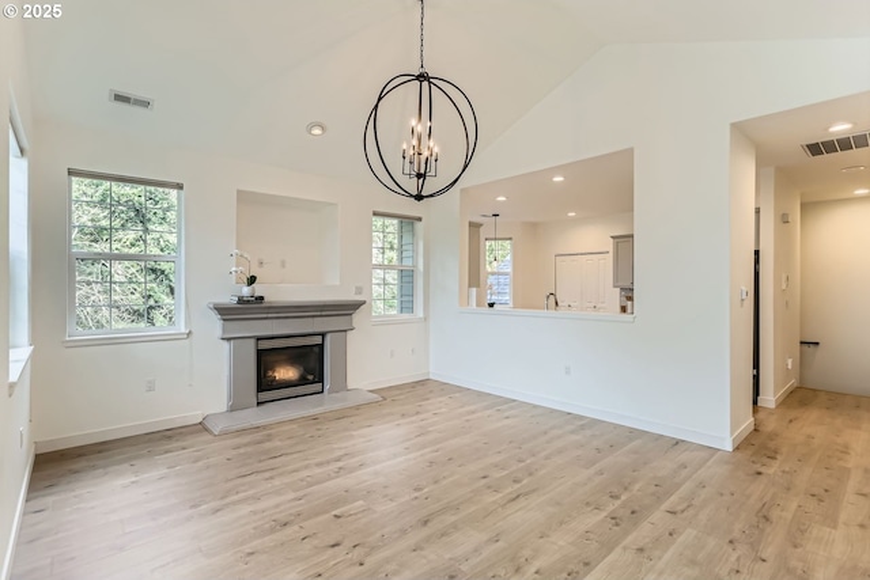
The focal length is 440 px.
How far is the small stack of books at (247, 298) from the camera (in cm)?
452.7
